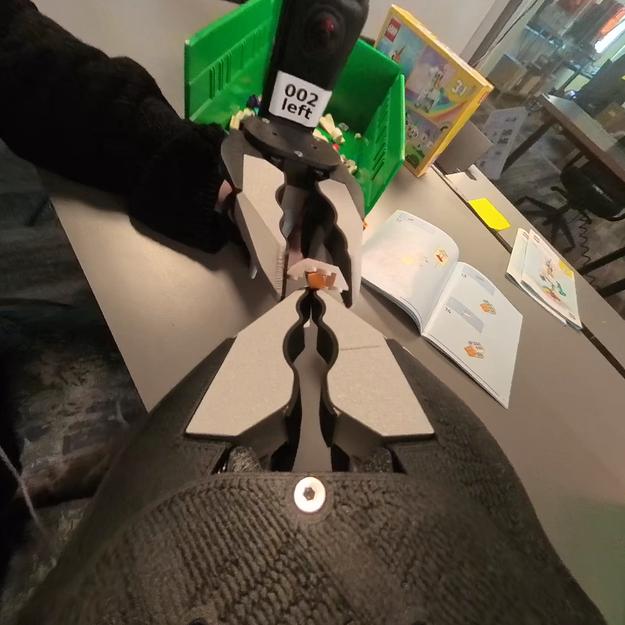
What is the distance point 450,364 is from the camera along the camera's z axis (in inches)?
11.70

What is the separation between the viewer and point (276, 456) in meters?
0.192

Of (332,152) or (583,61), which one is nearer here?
(332,152)

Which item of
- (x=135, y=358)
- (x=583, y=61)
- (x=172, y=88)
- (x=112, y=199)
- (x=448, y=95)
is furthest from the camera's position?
(x=583, y=61)

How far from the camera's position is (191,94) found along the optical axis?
0.783ft

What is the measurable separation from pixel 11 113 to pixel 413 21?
510 millimetres

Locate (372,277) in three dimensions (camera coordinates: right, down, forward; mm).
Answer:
(69, -40, 302)

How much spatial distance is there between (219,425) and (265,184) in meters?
0.132

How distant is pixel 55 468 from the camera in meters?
0.252

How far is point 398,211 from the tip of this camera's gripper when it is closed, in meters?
0.308

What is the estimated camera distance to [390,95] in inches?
15.19

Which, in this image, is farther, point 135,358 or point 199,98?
point 199,98

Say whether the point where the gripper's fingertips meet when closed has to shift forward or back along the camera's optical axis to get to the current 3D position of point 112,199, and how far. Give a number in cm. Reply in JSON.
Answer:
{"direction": "forward", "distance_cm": 8.8}

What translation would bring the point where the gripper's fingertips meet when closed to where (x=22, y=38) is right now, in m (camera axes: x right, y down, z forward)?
(-0.207, -0.182, 0.034)

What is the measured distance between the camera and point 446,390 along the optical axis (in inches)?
2.98

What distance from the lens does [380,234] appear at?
35.3 cm

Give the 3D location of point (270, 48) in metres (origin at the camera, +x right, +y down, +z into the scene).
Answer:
(-0.064, -0.397, 0.394)

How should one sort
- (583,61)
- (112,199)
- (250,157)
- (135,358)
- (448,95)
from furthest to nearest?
(583,61), (448,95), (112,199), (135,358), (250,157)

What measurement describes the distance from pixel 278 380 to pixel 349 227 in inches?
4.33

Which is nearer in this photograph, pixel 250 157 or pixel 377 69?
pixel 250 157

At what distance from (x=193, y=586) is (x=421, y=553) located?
3.6cm

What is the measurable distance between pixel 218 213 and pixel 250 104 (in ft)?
0.791

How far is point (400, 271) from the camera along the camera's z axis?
316 mm

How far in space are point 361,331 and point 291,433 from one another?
5.43 inches

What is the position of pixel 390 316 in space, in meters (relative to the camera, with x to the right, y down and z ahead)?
(0.088, 0.004, 0.298)

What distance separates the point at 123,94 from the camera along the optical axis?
21.1 cm

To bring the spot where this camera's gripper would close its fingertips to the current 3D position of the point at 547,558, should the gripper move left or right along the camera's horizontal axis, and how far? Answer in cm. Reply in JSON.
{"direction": "right", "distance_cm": 4.1}
